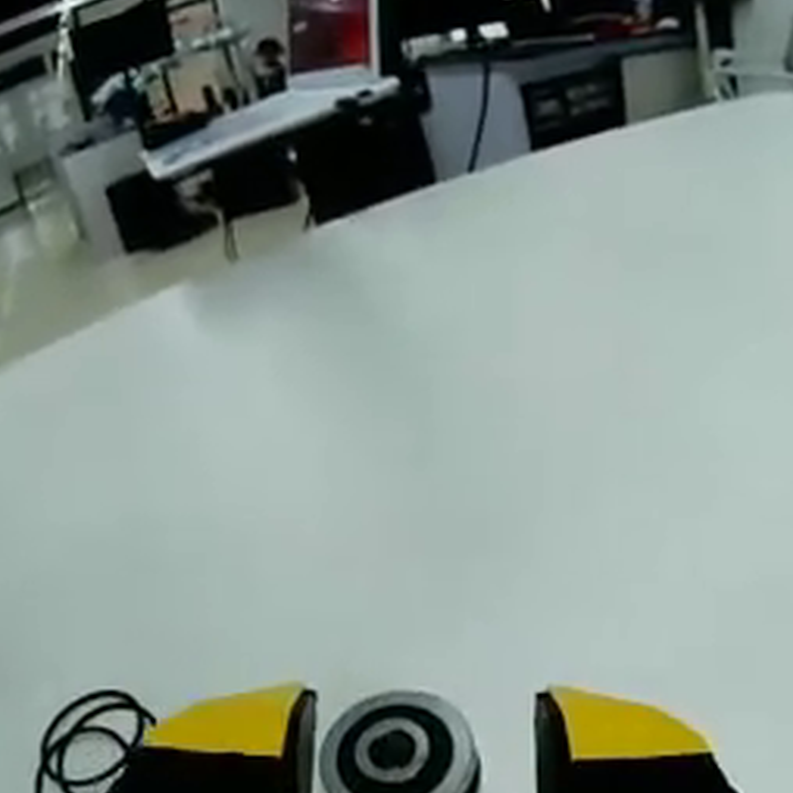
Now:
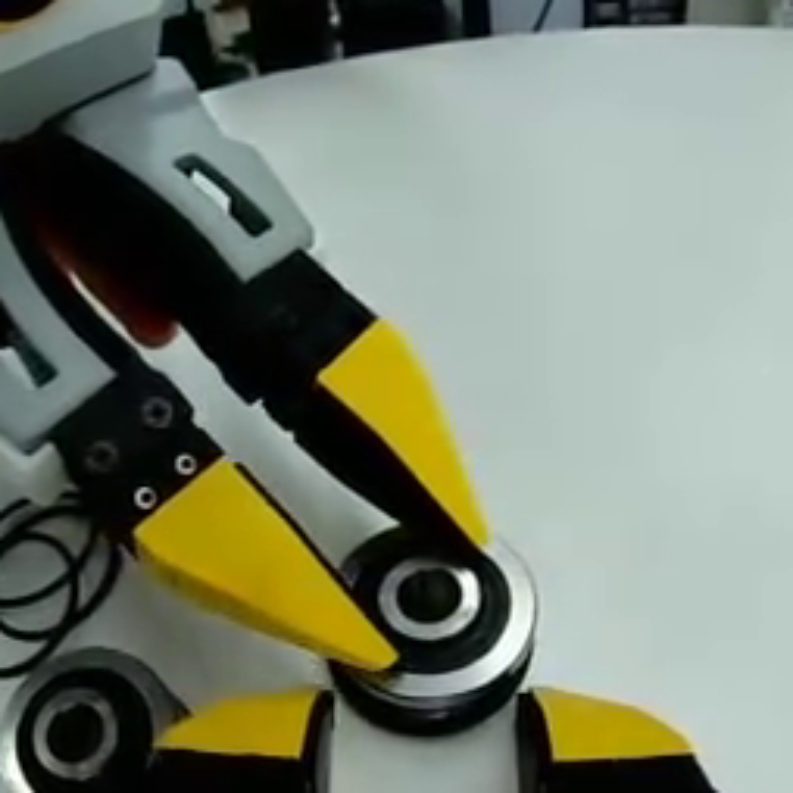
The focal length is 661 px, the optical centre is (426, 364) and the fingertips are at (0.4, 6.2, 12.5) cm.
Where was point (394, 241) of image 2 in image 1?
[369, 418]
